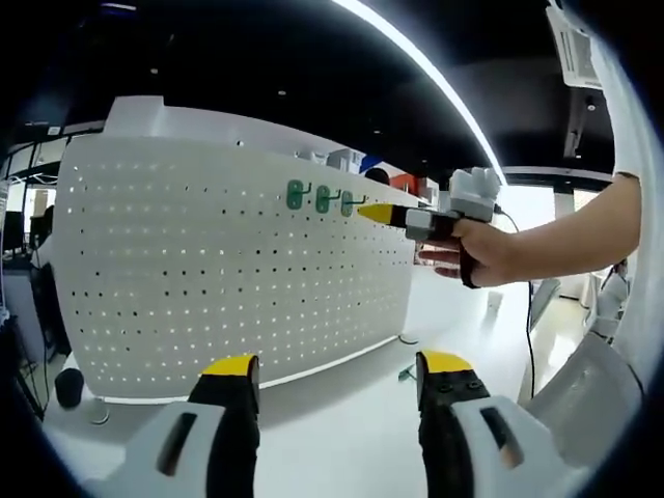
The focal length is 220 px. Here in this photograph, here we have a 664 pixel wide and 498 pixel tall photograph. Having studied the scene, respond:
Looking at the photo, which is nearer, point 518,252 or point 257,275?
point 518,252

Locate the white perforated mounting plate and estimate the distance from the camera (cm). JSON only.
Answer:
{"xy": [206, 280], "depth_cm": 24.6}

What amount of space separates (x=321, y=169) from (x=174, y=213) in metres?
0.228

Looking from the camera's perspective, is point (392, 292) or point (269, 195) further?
point (392, 292)

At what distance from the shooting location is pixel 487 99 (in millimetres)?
1832

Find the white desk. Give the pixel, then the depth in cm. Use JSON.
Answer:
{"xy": [342, 415], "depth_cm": 26.4}

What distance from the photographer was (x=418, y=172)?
4.435 metres

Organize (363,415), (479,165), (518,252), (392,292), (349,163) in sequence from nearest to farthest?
(518,252) → (363,415) → (392,292) → (349,163) → (479,165)

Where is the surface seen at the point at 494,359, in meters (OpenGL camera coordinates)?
(0.386, -0.256, -0.381)

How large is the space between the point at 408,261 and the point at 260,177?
15.78 inches

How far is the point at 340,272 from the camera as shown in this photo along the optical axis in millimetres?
388

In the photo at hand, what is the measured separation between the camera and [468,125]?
213.7 cm

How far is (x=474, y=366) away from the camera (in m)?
0.369

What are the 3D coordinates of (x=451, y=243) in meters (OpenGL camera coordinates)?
(0.162, 0.014, -0.274)

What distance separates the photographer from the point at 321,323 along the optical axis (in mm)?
374

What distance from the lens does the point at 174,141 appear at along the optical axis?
191mm

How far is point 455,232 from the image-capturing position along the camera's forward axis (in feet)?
0.794

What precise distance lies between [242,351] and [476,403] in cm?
31.4

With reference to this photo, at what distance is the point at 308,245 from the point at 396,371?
30.4 cm
